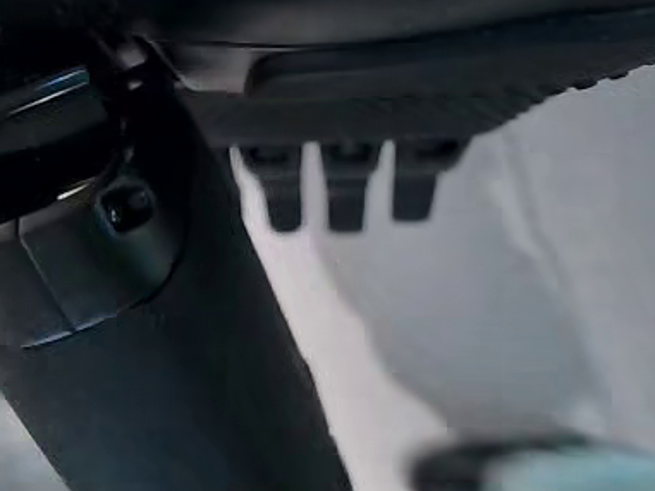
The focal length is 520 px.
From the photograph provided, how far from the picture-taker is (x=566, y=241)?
0.55 metres

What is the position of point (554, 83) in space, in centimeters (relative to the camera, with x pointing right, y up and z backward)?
(2.7, 2.0, -6.9)

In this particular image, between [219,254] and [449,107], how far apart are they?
0.04m

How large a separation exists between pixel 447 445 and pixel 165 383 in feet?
1.77

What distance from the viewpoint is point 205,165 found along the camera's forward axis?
0.218ft

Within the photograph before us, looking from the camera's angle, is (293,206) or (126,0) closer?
(126,0)

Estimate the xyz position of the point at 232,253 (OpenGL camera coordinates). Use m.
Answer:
(-0.012, -0.001, -0.067)

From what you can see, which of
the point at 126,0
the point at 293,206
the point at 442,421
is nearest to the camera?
the point at 126,0

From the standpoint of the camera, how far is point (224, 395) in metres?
0.06

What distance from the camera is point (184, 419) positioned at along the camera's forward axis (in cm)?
6.1

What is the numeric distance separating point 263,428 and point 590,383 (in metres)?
0.53

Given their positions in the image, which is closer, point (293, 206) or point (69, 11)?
point (69, 11)

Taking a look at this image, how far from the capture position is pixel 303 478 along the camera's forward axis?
0.07 meters

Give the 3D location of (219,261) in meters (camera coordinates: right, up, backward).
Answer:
(-0.014, -0.002, -0.064)

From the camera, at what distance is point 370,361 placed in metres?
0.58

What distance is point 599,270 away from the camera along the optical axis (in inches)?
21.02

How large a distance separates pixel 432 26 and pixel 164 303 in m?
0.04

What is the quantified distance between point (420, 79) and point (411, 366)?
1.750 feet

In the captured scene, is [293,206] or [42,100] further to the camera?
[293,206]

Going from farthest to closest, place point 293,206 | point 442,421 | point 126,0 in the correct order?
1. point 442,421
2. point 293,206
3. point 126,0

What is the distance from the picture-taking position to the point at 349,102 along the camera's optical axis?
75 millimetres

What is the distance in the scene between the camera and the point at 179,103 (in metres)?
0.07
